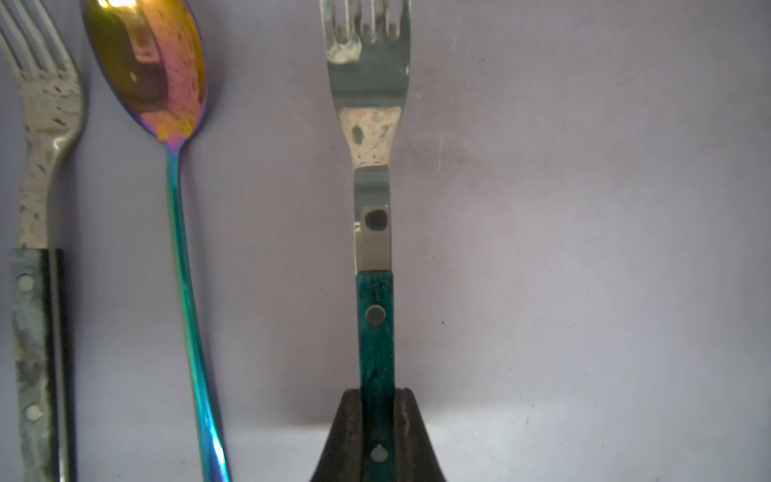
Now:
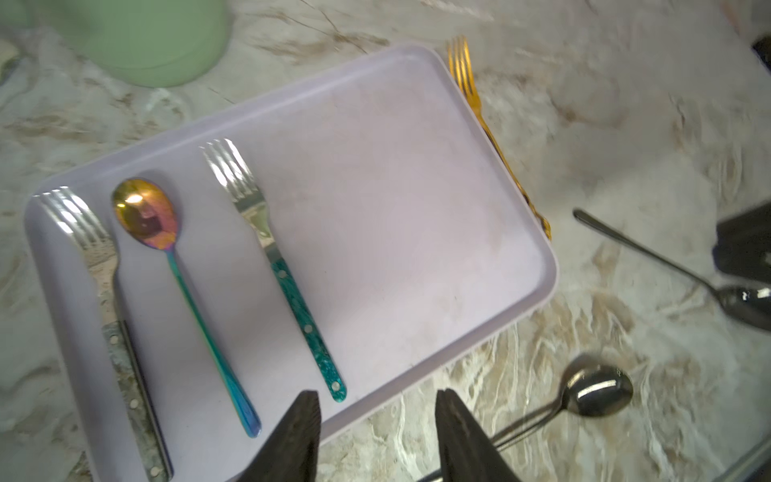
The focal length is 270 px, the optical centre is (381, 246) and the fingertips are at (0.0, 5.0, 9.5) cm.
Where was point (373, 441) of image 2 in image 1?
out of view
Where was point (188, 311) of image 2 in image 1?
[174, 279]
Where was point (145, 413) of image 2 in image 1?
[49, 435]
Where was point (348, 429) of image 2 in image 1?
out of view
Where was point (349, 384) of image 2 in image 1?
out of view
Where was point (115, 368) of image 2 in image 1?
[16, 337]
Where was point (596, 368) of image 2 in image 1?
out of view
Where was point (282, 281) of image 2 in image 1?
[366, 327]
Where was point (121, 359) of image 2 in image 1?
[30, 325]
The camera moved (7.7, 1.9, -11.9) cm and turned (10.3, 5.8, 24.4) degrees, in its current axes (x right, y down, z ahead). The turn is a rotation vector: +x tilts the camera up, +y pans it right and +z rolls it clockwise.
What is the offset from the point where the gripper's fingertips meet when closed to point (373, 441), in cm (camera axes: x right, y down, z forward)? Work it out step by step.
Same point in image 1: out of view, so can't triangulate
Depth ≈ 21.1 cm
Right of the camera ≈ -0.7 cm
Down from the camera ≈ 14.3 cm
Offset = (right, down, depth) − fingertips = (-0.7, 14.3, 21.1) − (0.0, 5.0, 9.5) = (-0.7, 9.3, 11.6) cm
Would the fingertips close on that exact spot? no
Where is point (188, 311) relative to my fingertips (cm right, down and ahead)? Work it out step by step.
Same point in image 1: (174, 279)
Lens distortion: small
Without the rotation = (174, 279) rotated by (-10.3, -5.8, -24.4) degrees = (159, 439)
Shift in y = 439 − 311 = 128 px
Pixels from centre = 439 − 246 = 193 px
Depth = (focal length × move down − pixels from centre × move ahead) / shift = (270 × 1.9 − 193 × (-11.9)) / 128 = (513 − (-2296.7)) / 128 = 2809.7 / 128 = 22.0 cm
Right of the camera ≈ -15.8 cm
Down from the camera ≈ 4.9 cm
Offset = (right, down, depth) − fingertips = (-15.8, 4.9, 22.0) − (0.0, 5.0, 9.5) = (-15.8, -0.1, 12.5) cm
Would the fingertips close on that exact spot? no
